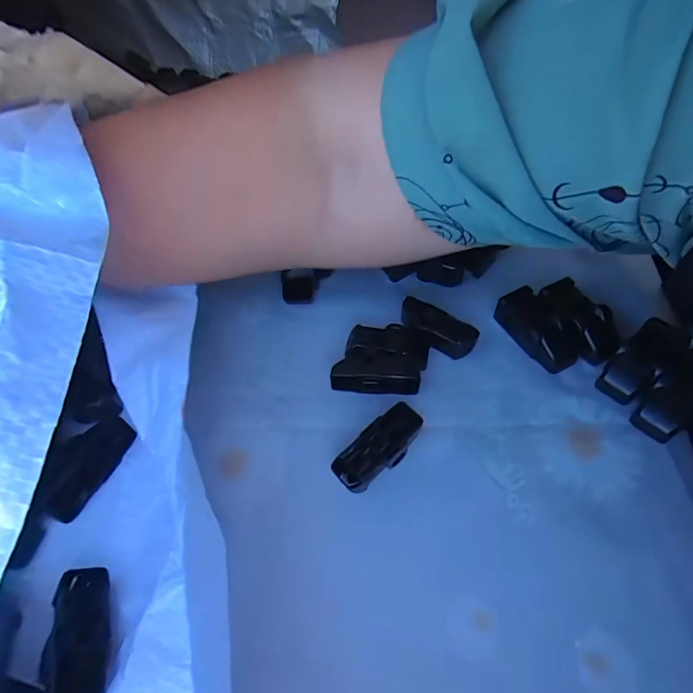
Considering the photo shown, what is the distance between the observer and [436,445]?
21.1 centimetres

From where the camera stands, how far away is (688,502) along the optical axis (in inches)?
7.23

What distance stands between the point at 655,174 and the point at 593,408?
0.398 ft

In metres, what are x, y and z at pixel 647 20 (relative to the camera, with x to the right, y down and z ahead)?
(0.084, -0.091, 0.116)

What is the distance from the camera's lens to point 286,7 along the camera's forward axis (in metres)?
0.40

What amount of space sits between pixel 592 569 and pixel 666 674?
0.123 feet

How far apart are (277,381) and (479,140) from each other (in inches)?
6.15

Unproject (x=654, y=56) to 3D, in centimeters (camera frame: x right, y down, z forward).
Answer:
(8.8, -8.3, 11.8)

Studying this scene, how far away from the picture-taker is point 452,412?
22.2 centimetres

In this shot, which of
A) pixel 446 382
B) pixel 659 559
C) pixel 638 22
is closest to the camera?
pixel 638 22

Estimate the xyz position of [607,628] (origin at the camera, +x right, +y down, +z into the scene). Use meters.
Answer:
(0.101, 0.109, 0.162)

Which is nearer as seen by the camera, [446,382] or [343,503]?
[343,503]

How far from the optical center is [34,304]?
0.10 metres

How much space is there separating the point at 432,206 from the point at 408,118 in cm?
3.5

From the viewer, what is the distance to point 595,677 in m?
0.15

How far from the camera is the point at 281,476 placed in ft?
0.67

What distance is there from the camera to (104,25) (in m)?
0.45

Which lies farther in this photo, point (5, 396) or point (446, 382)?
point (446, 382)

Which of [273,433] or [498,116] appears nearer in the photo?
[498,116]

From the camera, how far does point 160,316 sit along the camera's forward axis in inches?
8.29

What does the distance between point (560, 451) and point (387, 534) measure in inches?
3.68

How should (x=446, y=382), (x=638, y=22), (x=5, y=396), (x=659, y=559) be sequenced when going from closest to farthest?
(x=5, y=396) → (x=638, y=22) → (x=659, y=559) → (x=446, y=382)

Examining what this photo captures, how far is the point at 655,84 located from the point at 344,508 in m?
0.19
